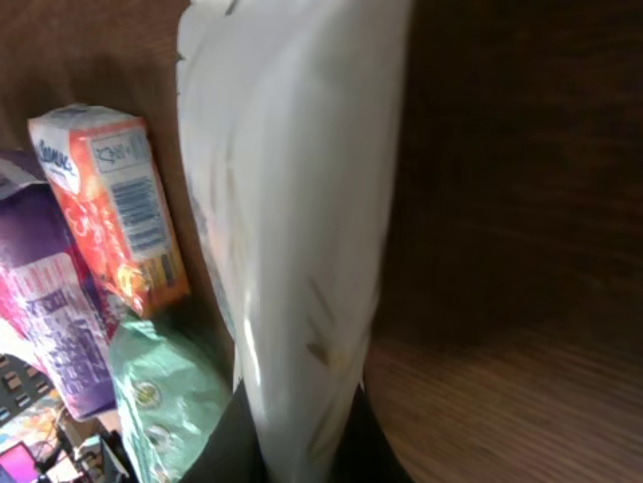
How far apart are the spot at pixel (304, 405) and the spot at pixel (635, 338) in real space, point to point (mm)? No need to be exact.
49

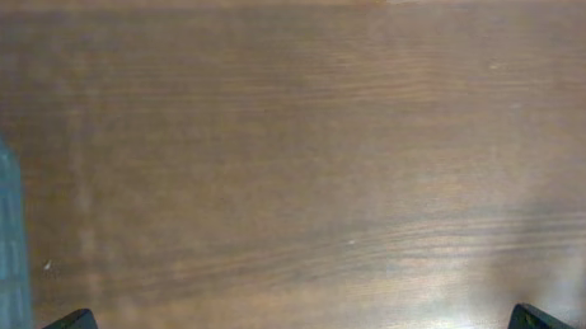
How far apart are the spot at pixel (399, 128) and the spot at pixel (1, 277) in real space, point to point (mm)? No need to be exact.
363

